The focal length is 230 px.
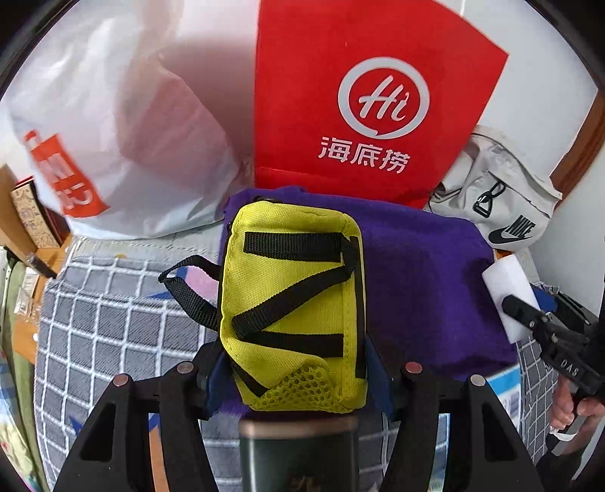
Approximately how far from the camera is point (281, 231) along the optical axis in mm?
106

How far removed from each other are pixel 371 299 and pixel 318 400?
0.16m

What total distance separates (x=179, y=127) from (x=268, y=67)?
8.6 cm

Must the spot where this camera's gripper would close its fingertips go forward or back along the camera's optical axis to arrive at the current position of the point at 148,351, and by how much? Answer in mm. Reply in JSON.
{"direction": "forward", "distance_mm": 42}

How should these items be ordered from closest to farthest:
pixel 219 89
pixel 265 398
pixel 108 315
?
1. pixel 265 398
2. pixel 108 315
3. pixel 219 89

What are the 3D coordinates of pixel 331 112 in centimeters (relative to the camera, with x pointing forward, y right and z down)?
(17.3, 2.8, -13.2)

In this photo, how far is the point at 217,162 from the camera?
0.680 ft

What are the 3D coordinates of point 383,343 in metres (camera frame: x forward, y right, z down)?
(0.087, 0.035, 0.033)

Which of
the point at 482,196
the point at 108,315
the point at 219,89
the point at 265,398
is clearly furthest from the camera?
the point at 482,196

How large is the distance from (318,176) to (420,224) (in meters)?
0.14

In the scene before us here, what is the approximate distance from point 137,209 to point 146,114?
89 millimetres

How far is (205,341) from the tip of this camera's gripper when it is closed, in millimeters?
106

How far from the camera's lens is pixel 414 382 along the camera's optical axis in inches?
2.48

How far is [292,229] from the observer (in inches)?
4.17

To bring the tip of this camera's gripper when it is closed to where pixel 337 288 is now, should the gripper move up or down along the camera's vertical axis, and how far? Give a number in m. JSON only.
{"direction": "up", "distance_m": 0.023}

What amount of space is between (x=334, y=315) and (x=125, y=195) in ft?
0.58

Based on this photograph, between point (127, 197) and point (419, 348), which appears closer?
point (127, 197)

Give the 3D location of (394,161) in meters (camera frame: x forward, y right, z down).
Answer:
(0.214, 0.100, -0.107)

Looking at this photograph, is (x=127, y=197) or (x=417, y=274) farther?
(x=417, y=274)

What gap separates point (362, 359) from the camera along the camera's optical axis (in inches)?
3.60

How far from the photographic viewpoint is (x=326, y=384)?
0.274ft

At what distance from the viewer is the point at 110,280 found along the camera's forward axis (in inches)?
7.57

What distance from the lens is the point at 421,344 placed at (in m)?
0.21

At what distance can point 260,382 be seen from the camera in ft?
0.28

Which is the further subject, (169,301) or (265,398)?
(169,301)

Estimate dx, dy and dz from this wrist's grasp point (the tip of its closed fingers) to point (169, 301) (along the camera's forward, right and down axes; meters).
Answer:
(0.069, -0.125, 0.003)

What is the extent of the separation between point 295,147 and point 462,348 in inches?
11.48
